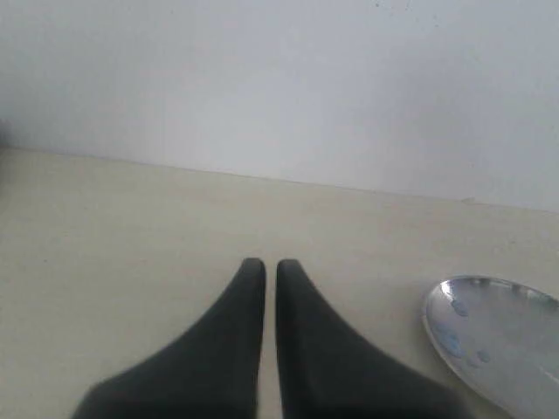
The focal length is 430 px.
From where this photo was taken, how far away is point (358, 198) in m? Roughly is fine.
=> Around 0.66 m.
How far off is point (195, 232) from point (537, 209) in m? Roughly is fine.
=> Around 0.56 m.
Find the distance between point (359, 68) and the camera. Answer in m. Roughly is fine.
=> Around 0.59 m.
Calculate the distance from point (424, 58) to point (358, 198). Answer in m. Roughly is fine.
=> Around 0.22 m.
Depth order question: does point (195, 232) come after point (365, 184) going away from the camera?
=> No.
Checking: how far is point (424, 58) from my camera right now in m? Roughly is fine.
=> Around 0.59 m.
